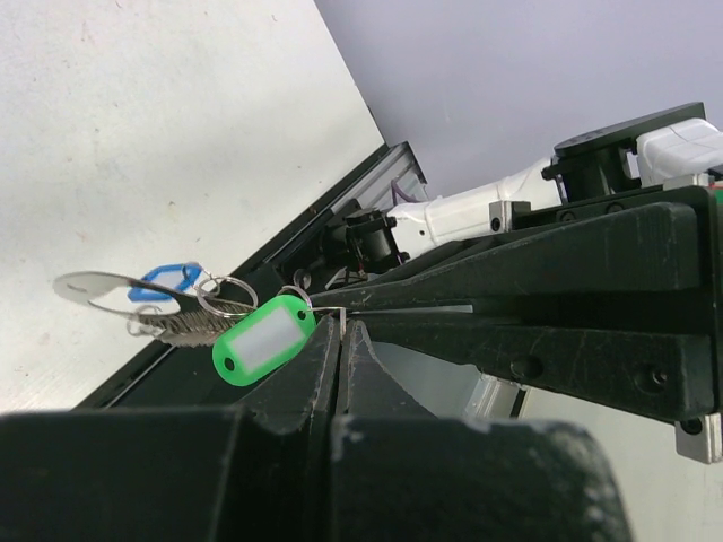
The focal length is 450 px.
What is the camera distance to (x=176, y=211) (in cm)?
50.7

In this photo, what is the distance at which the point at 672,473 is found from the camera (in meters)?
2.043

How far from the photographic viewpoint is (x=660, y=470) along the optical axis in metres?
2.077

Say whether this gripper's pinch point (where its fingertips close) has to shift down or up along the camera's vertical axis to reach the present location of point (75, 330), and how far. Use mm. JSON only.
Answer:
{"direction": "down", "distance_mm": 35}

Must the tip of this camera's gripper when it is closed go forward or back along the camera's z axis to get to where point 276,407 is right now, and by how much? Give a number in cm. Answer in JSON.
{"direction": "back", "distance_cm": 7.2}

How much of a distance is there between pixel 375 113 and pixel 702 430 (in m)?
0.808

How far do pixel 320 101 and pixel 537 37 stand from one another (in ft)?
1.089

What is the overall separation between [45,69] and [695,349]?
545 mm

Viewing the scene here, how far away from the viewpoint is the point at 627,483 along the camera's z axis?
209.6cm

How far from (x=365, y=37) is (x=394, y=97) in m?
0.111

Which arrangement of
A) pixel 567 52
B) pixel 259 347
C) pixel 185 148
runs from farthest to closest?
pixel 567 52 > pixel 185 148 > pixel 259 347

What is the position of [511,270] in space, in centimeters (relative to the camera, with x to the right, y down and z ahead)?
(4.6, -0.2, 13.4)

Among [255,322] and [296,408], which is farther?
[255,322]

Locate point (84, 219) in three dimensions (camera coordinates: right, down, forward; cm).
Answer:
(-27.2, -5.6, 43.6)

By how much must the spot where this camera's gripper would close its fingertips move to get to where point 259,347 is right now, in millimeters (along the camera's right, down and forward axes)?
(-30, 8, 7)

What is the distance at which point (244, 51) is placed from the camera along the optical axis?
1.970 ft

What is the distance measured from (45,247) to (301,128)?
1.241 feet

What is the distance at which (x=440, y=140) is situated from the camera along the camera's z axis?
81.6 centimetres

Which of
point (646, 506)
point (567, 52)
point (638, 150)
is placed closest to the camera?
point (638, 150)

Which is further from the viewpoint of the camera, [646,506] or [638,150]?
[646,506]

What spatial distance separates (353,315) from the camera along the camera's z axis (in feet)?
0.525

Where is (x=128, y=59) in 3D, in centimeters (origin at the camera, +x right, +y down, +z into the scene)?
(-25.4, -23.9, 48.4)

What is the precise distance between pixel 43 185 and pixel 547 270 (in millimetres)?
460

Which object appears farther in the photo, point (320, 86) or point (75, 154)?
point (320, 86)

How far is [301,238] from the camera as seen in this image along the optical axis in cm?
63.1

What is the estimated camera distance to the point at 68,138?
43.2cm

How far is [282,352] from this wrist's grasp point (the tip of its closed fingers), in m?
0.025
